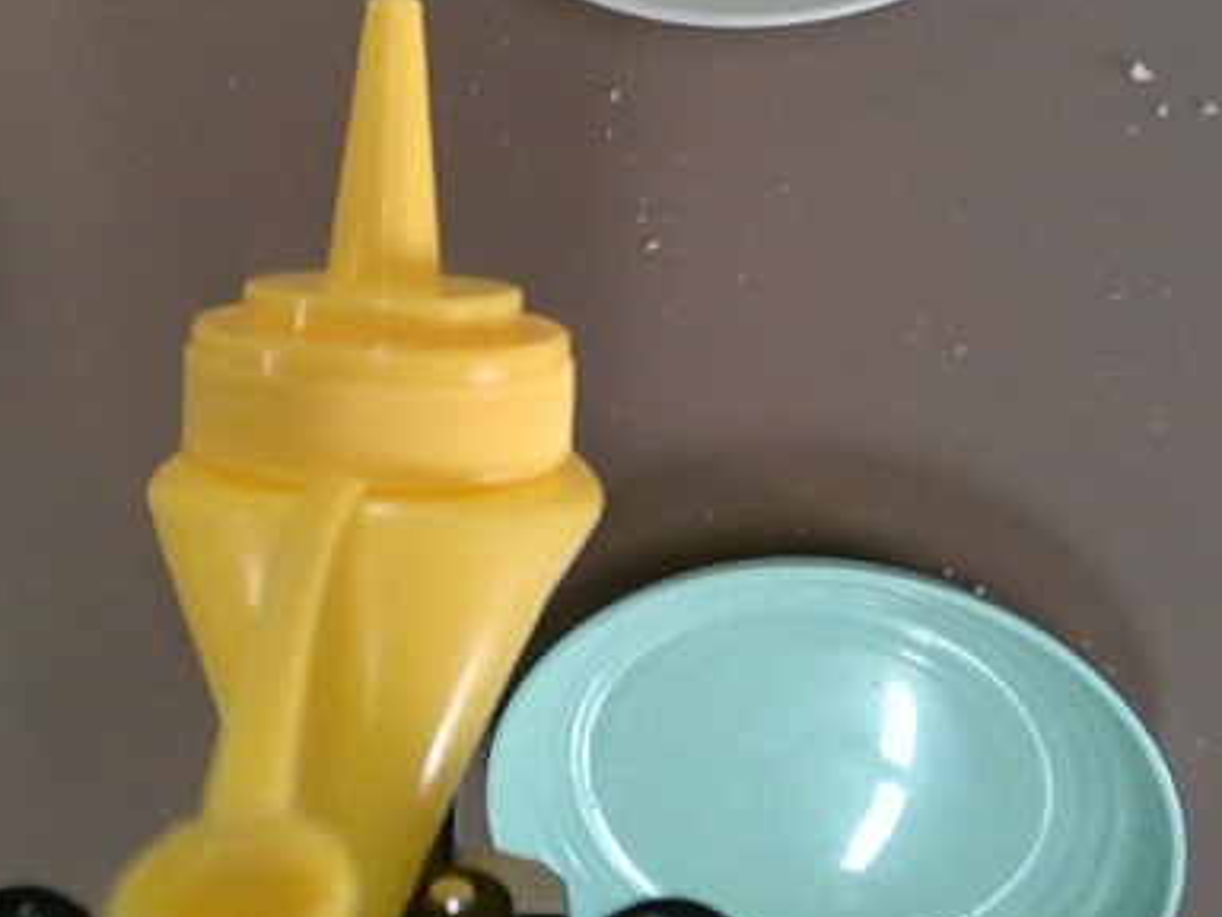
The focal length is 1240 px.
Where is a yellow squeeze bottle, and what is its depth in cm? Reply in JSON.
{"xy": [377, 501], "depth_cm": 12.3}
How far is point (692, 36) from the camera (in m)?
0.303
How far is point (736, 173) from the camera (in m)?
0.314
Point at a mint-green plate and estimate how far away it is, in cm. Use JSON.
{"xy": [844, 756], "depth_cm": 37.3}
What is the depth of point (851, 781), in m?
0.377
